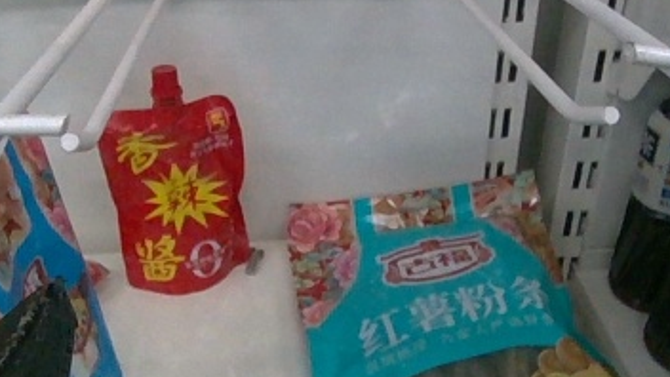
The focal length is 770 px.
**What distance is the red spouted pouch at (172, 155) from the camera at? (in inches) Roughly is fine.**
21 in.

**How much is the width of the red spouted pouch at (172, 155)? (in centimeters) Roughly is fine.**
9 cm.

